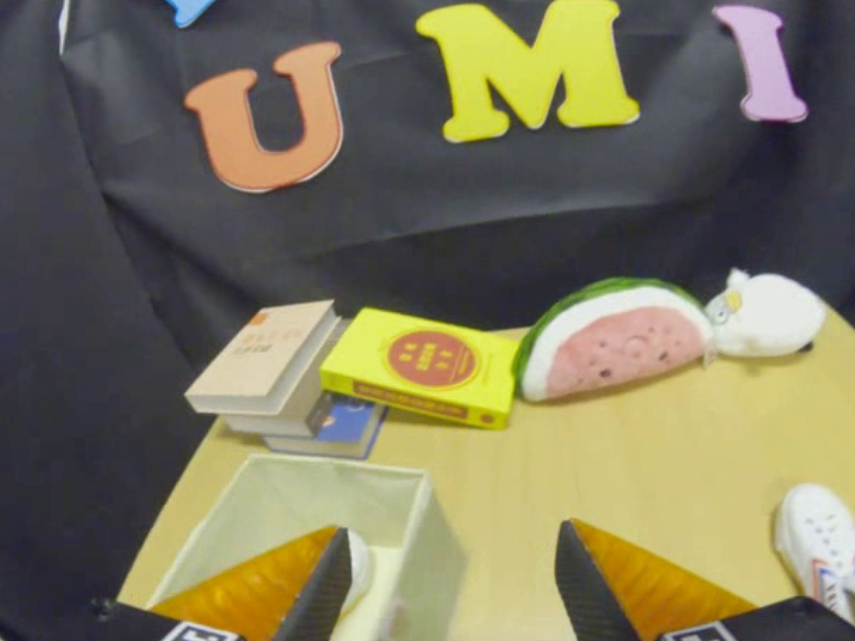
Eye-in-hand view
Is it the yellow book or the tan tabletop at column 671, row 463 that's farther from the camera? Answer in a sentence. Answer: The yellow book, it's more distant.
How long is the yellow book, measured along its longest visible side? Tell me briefly. Answer: Estimated 261 mm.
